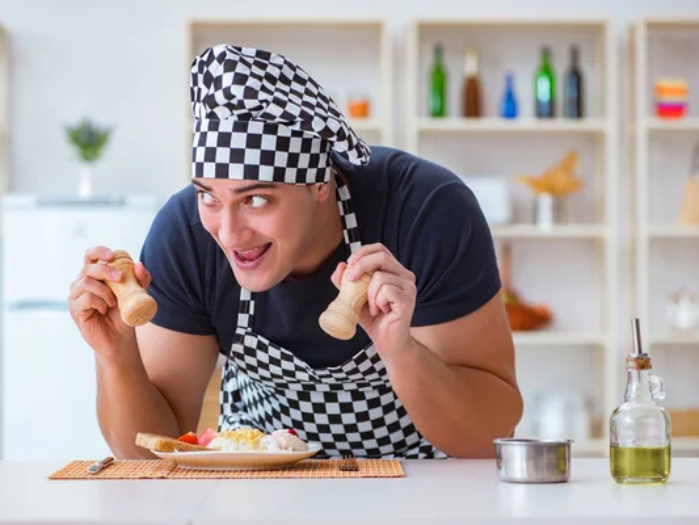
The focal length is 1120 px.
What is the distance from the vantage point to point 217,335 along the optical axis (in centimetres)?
207

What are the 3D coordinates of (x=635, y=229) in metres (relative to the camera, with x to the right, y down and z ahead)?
(1.29, -0.15, 5.07)

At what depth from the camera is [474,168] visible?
5148 mm

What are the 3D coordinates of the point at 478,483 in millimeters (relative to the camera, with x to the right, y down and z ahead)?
(167, 286, 1451)

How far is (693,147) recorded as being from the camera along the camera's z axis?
17.1 ft

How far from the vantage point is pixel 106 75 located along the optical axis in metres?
5.08

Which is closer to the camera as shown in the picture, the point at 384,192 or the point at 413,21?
the point at 384,192

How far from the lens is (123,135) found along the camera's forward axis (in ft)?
16.7

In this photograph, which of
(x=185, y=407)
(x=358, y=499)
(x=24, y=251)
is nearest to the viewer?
(x=358, y=499)

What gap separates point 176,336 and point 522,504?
0.93 meters

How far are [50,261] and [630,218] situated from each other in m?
2.58

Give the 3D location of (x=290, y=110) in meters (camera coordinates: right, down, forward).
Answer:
(-0.09, -0.24, 1.75)

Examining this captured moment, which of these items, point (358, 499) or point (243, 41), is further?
point (243, 41)

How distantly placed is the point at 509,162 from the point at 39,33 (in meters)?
2.22

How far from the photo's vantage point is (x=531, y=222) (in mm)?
5185

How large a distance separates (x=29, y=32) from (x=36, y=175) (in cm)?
65

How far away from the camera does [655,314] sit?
5.21m

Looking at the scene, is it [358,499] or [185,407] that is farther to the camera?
[185,407]

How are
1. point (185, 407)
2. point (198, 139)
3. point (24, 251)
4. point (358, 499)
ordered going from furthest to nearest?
point (24, 251)
point (185, 407)
point (198, 139)
point (358, 499)

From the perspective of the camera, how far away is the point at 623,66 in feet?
16.9

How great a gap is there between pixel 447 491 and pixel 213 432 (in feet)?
1.51

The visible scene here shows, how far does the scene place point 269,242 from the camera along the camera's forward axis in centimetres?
176

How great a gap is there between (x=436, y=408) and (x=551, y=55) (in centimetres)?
365
